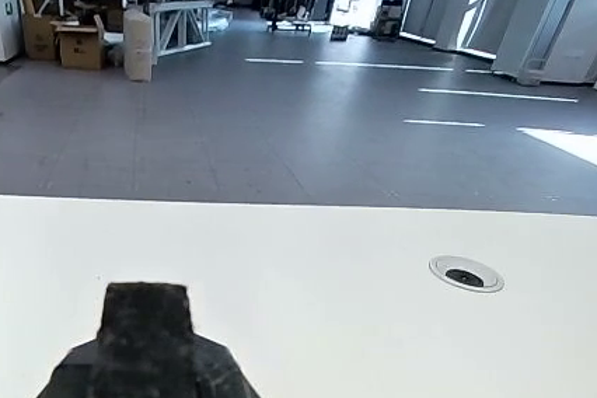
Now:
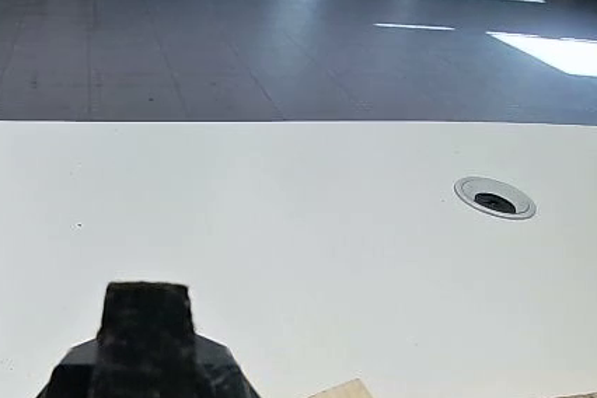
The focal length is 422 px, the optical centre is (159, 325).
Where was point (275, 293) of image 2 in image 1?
[253, 337]
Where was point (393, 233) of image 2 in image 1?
[364, 296]
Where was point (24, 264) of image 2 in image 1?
[51, 303]
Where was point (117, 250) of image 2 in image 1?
hidden
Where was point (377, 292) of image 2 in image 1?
[342, 341]
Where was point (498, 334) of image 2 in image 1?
[446, 382]
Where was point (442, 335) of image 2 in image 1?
[394, 379]
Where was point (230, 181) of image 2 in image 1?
[228, 248]
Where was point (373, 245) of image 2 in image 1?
[345, 305]
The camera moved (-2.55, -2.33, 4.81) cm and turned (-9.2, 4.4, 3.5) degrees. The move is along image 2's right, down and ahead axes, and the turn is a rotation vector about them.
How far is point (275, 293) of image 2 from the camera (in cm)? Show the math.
Same point in image 1: (253, 337)
Lens distortion: small
Without the rotation = (253, 337) rotated by (9.2, -4.4, -3.5) degrees = (219, 264)
Shift in x = 219 - 275 = -56 px
Pixels from centre = 219 - 159 = 60 px
Depth = (focal length × move right - pixels from centre × move ahead) / shift = (422 × (-2.55) - 60 × 4.81) / (-56) = (-1076.1 - 288.6) / (-56) = -1364.7 / (-56) = 24.4 cm
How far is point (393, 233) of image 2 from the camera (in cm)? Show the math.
Same point in image 1: (364, 296)
Lens distortion: small
Without the rotation = (364, 296) rotated by (9.2, -4.4, -3.5) degrees = (326, 217)
Shift in x = 326 - 393 = -67 px
Pixels from centre = 326 - 159 = 167 px
Depth = (focal length × move right - pixels from centre × move ahead) / shift = (422 × (-2.55) - 167 × 4.81) / (-67) = (-1076.1 - 803.27) / (-67) = -1879.37 / (-67) = 28.1 cm
